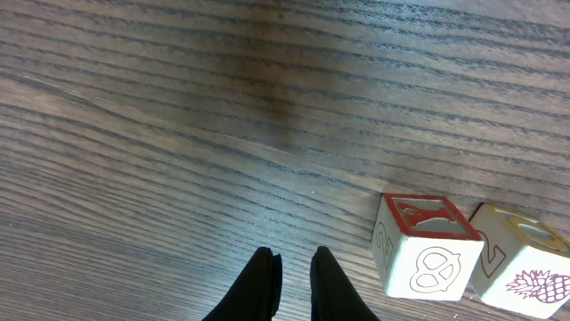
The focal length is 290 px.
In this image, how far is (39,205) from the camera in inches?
5.52

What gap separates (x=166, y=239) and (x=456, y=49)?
152 millimetres

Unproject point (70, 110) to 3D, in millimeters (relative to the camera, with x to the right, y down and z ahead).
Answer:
(-90, -21, 120)

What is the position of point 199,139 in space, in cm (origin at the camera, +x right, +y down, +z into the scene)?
(-3.7, -0.9, 12.3)

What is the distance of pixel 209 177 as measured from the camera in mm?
130

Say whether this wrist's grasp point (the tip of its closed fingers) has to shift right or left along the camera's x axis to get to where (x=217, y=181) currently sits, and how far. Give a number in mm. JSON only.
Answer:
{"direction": "left", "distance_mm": 30}

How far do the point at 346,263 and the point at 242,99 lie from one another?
96 millimetres

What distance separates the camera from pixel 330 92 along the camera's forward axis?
0.112m

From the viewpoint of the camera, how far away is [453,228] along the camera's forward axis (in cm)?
10.8

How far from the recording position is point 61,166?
13.1 cm

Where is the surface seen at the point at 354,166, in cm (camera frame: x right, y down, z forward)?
(2.9, 0.2, 12.5)

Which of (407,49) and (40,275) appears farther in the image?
(40,275)

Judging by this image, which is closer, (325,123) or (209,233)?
(325,123)

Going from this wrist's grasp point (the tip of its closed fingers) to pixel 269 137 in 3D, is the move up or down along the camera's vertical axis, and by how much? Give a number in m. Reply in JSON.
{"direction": "up", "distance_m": 0.043}

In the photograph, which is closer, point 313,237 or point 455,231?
point 455,231

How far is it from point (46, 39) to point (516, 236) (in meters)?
0.193

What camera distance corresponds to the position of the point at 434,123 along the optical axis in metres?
0.115

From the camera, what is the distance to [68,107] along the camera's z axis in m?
0.119

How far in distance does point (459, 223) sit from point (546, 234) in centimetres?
4.0

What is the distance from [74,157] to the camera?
12.9 cm

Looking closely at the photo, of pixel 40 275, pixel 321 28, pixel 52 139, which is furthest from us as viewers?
pixel 40 275

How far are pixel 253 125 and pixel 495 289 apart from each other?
115 millimetres

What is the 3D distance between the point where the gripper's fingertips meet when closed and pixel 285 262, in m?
0.056

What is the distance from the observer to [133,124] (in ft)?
0.398

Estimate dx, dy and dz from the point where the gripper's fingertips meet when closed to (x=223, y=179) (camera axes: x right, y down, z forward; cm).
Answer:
(-2.7, -2.5, 3.5)

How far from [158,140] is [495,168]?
0.474 feet

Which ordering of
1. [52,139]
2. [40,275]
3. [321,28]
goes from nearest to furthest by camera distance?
1. [321,28]
2. [52,139]
3. [40,275]
